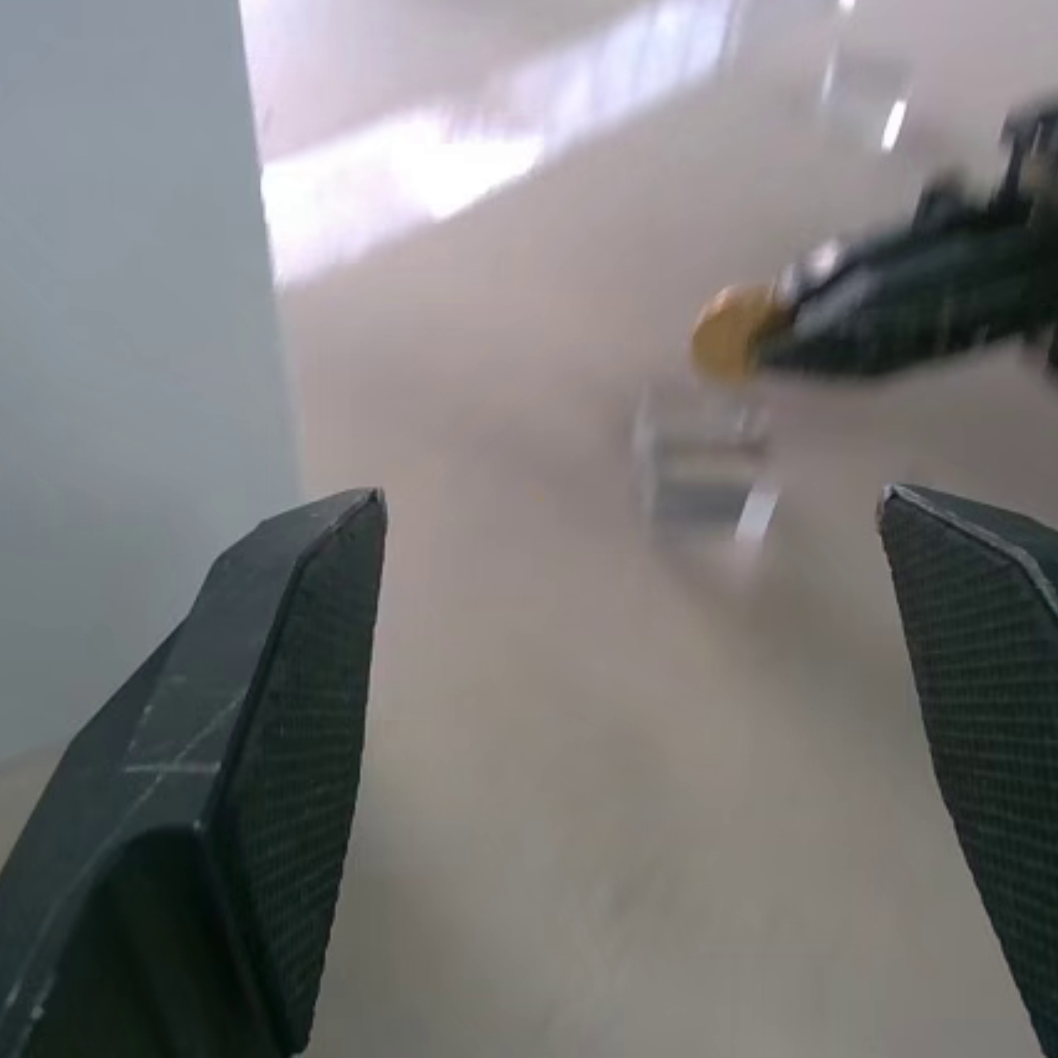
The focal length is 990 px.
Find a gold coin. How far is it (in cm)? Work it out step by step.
Pixel: (733, 324)
Opposite edges: (705, 374), (765, 286)
Span in the image = √((765 - 705)² + (374 - 286)²) = 107 px
Actual span ≈ 2.4 cm
Distance from the camera = focal length · actual span / span in the image = 990 · 2.4 / 107 = 22.2 cm
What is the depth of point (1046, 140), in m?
0.23
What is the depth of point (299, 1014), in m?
0.07
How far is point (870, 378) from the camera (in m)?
0.22
